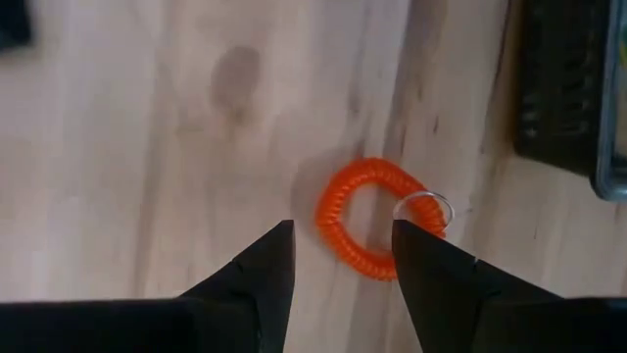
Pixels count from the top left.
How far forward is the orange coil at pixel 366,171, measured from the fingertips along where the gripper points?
28mm
